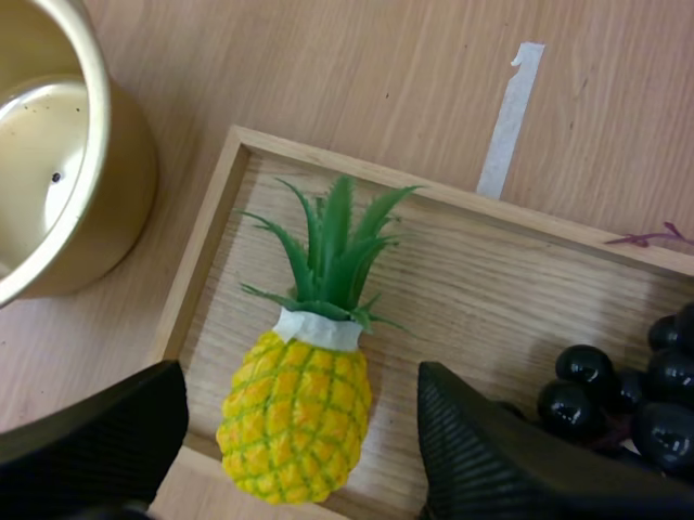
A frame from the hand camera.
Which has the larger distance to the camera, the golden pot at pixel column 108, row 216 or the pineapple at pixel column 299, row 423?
golden pot
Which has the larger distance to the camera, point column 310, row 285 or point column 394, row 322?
point column 394, row 322
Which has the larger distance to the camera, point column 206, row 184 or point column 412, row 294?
point column 206, row 184
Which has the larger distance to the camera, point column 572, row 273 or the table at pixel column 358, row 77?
table at pixel column 358, row 77
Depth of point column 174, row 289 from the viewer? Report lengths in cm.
20.4
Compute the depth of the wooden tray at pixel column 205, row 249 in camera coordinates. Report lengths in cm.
20.8
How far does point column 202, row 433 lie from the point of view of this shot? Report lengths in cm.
20.8
